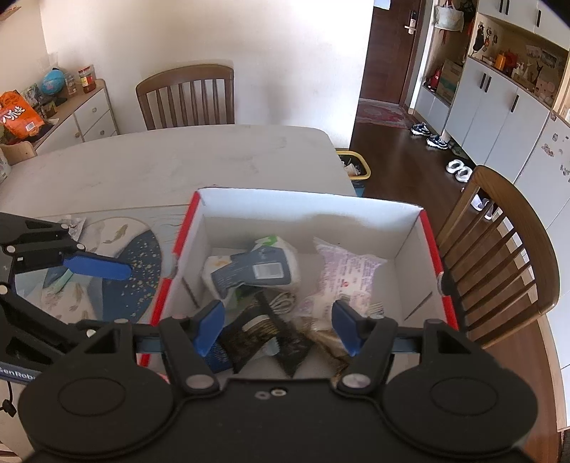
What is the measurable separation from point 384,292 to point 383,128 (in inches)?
91.74

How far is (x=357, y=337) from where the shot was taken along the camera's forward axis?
92 mm

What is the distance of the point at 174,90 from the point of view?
3.308ft

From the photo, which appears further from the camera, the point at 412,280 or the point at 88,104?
the point at 88,104

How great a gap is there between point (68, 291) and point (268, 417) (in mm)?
426

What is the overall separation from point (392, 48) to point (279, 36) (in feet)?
6.577

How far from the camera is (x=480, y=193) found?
1607mm

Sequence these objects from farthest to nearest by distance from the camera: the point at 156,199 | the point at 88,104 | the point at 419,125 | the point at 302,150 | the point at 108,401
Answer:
the point at 419,125 > the point at 88,104 > the point at 302,150 > the point at 156,199 > the point at 108,401

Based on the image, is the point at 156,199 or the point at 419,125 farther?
the point at 419,125

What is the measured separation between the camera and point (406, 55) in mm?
2067

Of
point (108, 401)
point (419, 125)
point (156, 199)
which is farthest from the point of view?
point (419, 125)

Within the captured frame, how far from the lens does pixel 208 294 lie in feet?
1.058

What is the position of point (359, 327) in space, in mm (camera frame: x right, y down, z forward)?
(31, 32, 94)

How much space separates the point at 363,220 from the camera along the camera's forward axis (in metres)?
0.313

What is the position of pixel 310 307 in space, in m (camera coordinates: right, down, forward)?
(0.031, 0.063, 0.252)

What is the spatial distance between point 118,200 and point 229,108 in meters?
0.858

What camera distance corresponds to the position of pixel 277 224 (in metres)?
0.330

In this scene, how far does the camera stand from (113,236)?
38.5cm

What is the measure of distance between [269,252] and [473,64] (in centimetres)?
237.2

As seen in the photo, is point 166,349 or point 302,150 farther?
point 302,150

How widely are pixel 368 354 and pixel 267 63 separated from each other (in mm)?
1255

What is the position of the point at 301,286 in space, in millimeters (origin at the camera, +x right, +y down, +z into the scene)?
(28, 55, 337)

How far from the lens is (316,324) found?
259 mm
